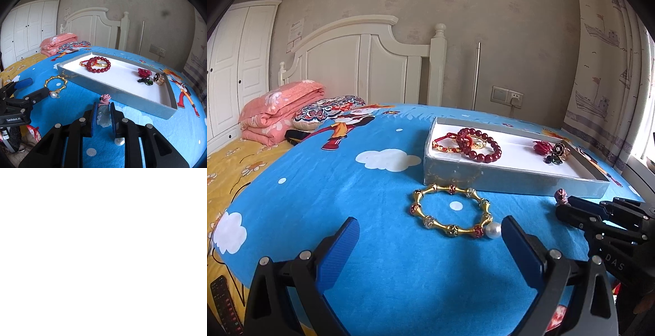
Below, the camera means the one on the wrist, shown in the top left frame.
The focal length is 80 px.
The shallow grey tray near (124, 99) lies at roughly 131 mm from the camera.
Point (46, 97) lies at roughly 132 mm from the camera.
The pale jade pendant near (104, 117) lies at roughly 103 mm from the camera.
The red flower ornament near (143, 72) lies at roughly 207 mm from the camera.
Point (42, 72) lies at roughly 212 mm from the camera.
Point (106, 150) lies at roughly 76 mm from the camera.
